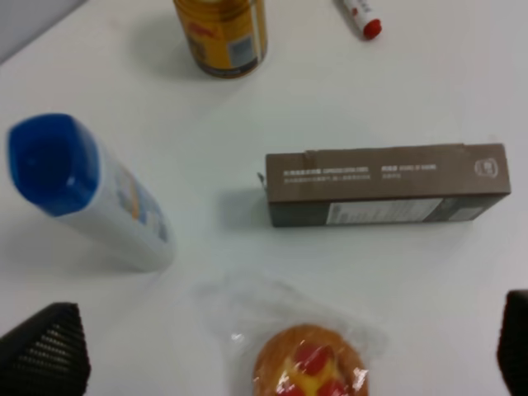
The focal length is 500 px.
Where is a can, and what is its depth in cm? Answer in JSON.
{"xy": [226, 33], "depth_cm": 34.8}
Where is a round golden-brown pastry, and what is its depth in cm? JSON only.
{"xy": [307, 360], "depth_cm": 29.6}
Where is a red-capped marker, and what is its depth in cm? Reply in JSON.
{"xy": [369, 25], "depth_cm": 39.3}
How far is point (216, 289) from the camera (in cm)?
33.8
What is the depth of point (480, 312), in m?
0.326
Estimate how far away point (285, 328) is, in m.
0.327
